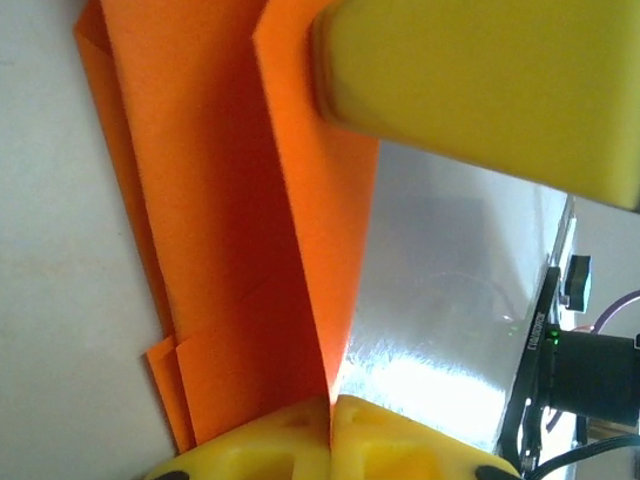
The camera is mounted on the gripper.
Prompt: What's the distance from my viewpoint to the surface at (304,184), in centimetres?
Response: 6.3 centimetres

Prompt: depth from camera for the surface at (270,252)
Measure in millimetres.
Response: 75 millimetres

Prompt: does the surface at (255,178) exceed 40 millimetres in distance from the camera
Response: yes

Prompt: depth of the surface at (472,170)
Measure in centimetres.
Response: 20.4 centimetres

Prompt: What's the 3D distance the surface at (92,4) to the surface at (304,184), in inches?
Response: 1.4 inches

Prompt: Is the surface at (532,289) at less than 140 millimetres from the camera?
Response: no

